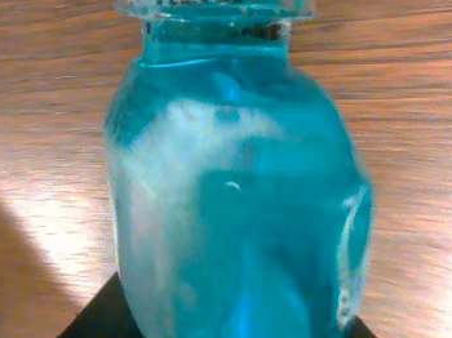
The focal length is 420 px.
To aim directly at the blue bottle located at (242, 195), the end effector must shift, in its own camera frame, up.
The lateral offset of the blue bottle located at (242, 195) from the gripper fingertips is 0.4 centimetres to the right.
